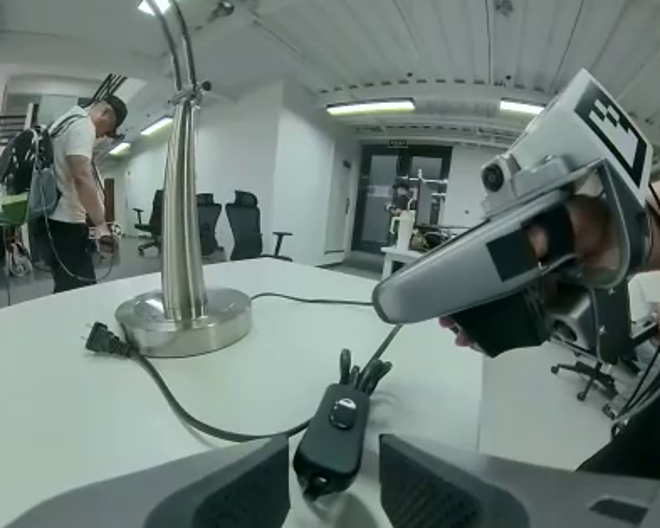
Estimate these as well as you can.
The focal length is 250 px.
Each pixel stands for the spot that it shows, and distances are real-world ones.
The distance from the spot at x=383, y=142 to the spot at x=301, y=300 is 5215 millimetres.
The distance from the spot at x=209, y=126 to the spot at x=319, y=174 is 1940 millimetres.
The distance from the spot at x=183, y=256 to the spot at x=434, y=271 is 236 millimetres.
